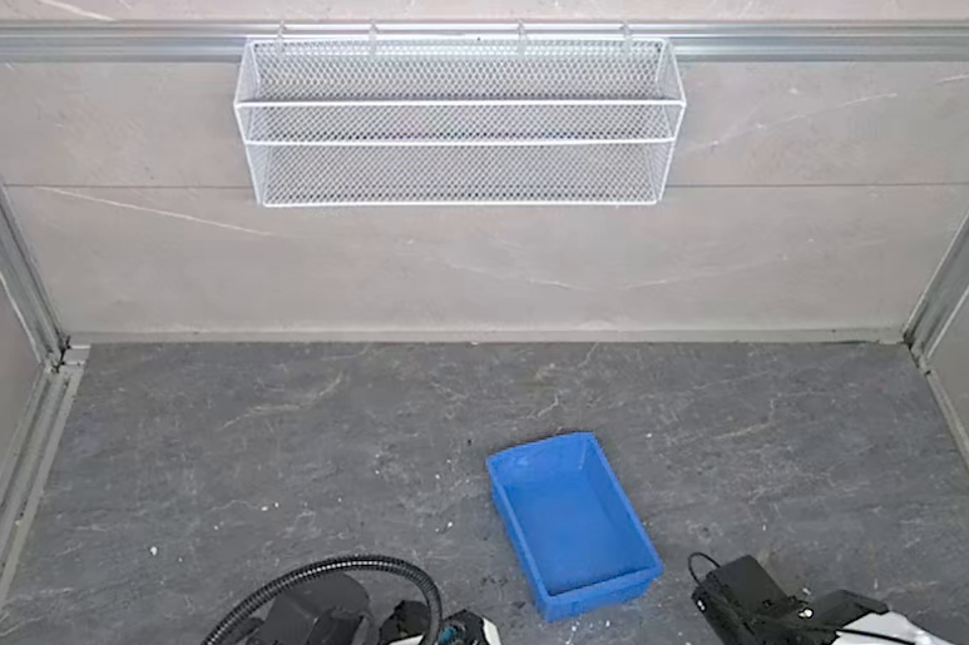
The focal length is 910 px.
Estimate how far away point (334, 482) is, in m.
1.085
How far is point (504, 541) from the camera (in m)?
1.032
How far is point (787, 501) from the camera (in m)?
1.078
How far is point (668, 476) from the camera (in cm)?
109.7
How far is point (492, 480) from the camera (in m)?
1.022
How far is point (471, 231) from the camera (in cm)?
113.6
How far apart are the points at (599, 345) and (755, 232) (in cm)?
24.1
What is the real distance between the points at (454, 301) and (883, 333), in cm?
60.4
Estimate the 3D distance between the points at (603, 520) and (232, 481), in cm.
43.9
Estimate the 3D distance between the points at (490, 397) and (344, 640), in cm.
57.6
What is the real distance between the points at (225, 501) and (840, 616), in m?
0.685
